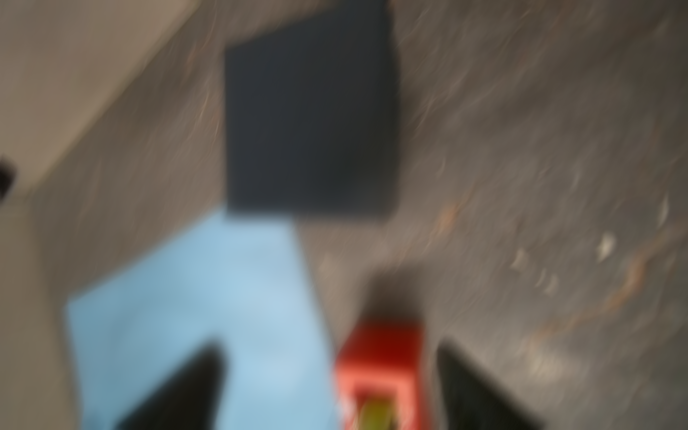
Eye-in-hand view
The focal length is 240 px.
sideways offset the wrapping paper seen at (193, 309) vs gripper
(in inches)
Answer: 8 inches to the left
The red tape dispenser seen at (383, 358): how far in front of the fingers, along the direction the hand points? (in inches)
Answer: 2 inches
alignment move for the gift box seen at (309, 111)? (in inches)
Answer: 1 inch to the left; 3 inches up
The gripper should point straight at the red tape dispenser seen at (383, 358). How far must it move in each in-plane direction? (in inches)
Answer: 1 inch to the right; 3 inches down
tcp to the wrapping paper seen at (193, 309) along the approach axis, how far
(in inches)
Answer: 7 inches
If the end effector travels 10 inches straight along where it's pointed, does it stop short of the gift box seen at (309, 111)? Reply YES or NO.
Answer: NO
